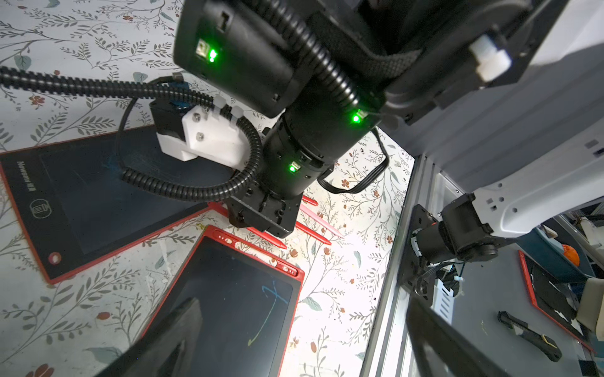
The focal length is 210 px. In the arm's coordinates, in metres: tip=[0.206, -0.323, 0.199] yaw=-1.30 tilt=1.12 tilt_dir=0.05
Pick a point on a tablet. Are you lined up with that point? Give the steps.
Tablet: pixel (235, 310)
Where the gripper would land, going straight down: (235, 329)
Error right in the image ≈ -0.003 m
Error up in the image ≈ 0.018 m
Image right, in the arm's axes = (cos(yaw), sin(yaw)) = (cos(-1.30), sin(-1.30)) = (0.267, -0.964)
Image up, in the arm's axes = (-sin(yaw), cos(yaw)) = (0.964, 0.267)
Move = error right × image right + error up × image up = -0.003 × (0.267, -0.964) + 0.018 × (0.964, 0.267) = (0.017, 0.008) m
Goal = tip + move = (0.206, -0.323) + (0.017, 0.008) = (0.223, -0.315) m
Length of the move = √(0.017² + 0.008²) = 0.019 m
Lined up (within 0.02 m)? 0.019 < 0.02, so yes
